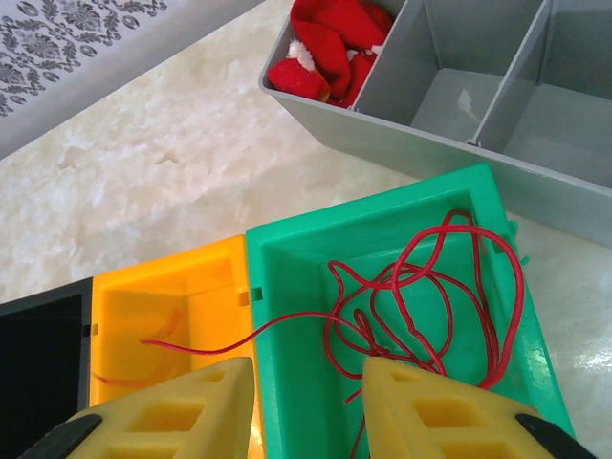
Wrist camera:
Input: Right or left: which direction should I push the yellow bin located at (185, 298) to close its gap with the photo's centre line?
Output: right
Input: Suppose a fan blew on the yellow bin located at (185, 298) from the side that faces the centre of the picture. Which way would it get pushed, left or right?
Output: left
